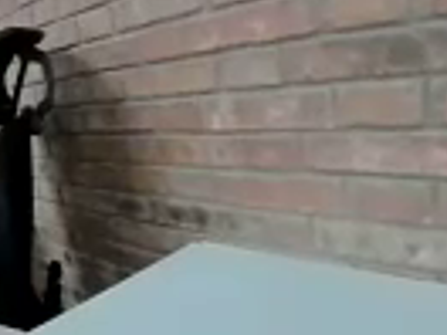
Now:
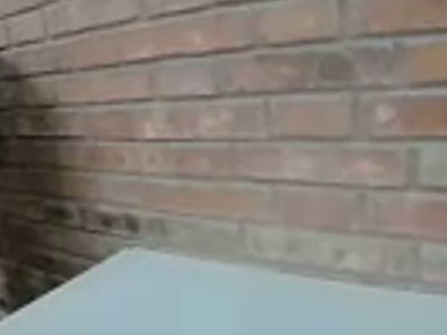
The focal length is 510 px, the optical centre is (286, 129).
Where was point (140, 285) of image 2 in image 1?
[201, 280]
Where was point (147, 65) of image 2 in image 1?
[212, 56]
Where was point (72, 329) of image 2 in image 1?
[129, 323]
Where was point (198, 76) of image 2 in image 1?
[263, 65]
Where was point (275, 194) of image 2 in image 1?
[344, 186]
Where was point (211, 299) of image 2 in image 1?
[277, 294]
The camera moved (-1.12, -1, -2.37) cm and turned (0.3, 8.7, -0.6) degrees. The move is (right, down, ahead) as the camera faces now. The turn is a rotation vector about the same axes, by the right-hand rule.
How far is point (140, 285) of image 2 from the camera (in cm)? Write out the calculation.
In image 1: (201, 280)
Lens distortion: too large to triangulate
Depth by eye: about 68.5 cm
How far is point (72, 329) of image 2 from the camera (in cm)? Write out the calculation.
In image 1: (129, 323)
Lens distortion: too large to triangulate
Depth by eye: about 59.6 cm
